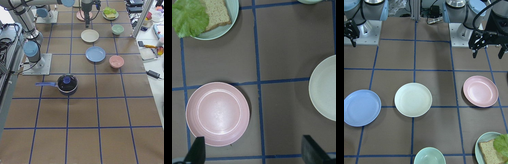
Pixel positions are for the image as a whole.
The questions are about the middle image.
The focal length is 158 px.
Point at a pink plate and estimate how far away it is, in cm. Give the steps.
Location: (217, 113)
Opposite edges: (191, 96), (244, 131)
Size in the image = √((244 − 191)² + (131 − 96)²) = 64 px
Physical size ≈ 20.1 cm
Distance = focal length × physical size / size in the image = 158 × 20.1 / 64 = 49.6 cm
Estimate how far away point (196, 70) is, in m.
0.52
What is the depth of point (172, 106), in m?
0.53
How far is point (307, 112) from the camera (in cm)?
50.0
